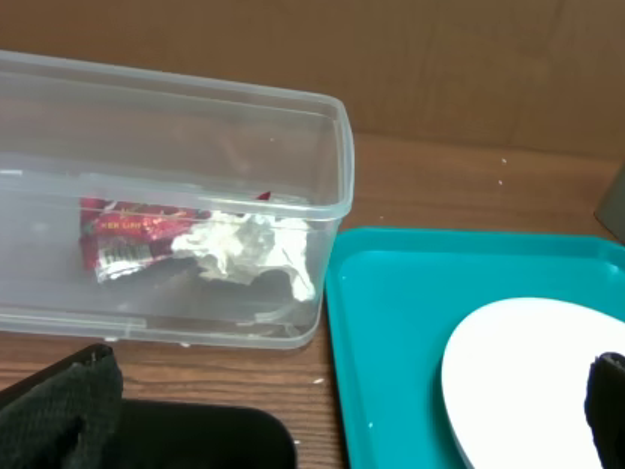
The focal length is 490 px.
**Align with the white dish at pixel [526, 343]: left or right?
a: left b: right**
b

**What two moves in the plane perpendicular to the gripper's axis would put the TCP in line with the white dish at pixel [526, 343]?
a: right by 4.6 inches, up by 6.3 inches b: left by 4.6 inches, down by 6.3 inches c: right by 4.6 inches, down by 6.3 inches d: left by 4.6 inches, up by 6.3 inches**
c

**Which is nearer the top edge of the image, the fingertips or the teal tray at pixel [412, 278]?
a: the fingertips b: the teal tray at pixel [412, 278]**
b

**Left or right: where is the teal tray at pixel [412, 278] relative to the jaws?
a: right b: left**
a

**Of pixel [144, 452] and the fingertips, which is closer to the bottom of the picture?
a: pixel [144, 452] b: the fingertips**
a

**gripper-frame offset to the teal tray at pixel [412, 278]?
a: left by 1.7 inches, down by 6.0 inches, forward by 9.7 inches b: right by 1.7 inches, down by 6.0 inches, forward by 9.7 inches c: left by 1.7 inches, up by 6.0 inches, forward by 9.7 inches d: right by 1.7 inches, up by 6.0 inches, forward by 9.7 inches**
b

